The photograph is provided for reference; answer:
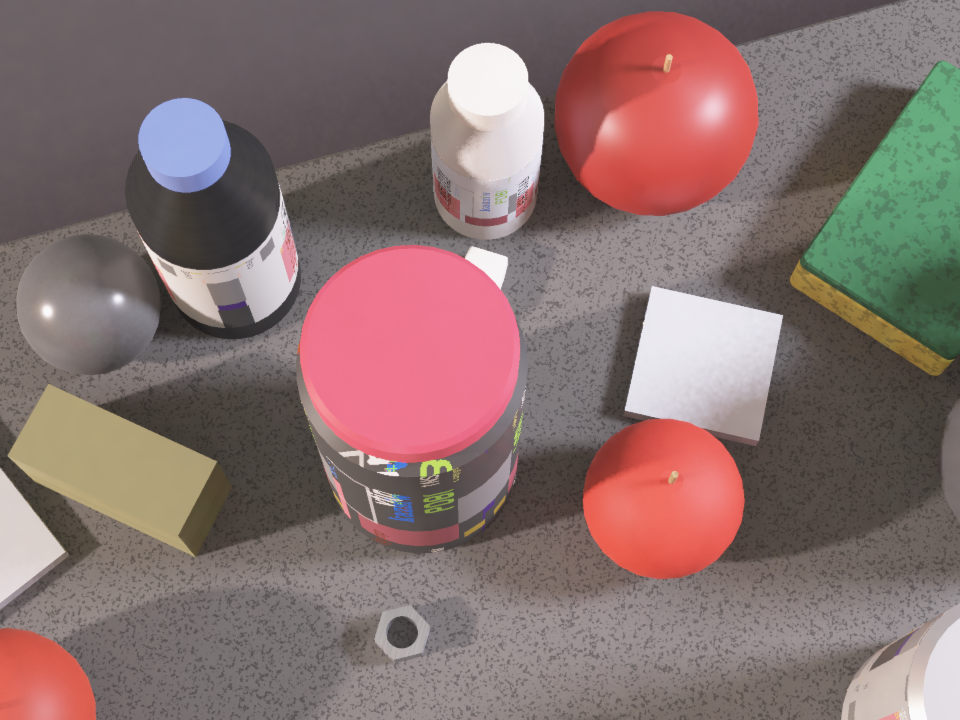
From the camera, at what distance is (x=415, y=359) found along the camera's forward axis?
0.524 metres

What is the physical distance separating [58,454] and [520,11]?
25.07 inches

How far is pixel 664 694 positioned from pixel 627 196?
0.198 metres

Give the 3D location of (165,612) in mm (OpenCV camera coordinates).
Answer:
(-125, 100, 652)

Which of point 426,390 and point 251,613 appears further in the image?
point 251,613

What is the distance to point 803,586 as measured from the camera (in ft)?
2.154

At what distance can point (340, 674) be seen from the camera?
0.645m

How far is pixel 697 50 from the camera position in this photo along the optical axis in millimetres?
646

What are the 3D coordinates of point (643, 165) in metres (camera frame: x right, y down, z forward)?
(0.064, -0.076, 0.645)

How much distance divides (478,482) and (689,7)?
0.751 metres

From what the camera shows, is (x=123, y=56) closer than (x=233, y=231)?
No

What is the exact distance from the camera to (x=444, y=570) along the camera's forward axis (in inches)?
25.89

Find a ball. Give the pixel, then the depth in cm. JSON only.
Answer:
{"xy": [88, 304], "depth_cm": 63.4}

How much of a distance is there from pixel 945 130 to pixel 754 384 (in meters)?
0.135

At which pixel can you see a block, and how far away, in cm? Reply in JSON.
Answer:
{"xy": [121, 470], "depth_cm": 62.6}

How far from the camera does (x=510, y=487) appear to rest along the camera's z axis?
646mm

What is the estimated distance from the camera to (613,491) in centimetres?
61.6

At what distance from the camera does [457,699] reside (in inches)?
25.28

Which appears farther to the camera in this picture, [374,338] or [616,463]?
[616,463]
